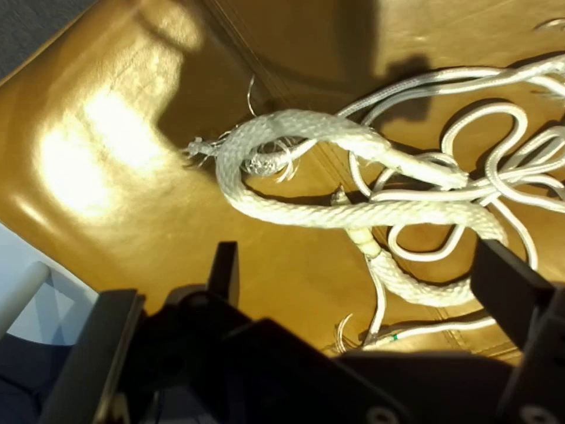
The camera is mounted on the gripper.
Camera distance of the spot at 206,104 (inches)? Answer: 11.6 in.
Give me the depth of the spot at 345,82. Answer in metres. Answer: About 0.287 m from the camera.
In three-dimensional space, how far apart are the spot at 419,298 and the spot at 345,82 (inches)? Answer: Approximately 7.5 in.
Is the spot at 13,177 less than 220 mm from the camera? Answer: Nope.
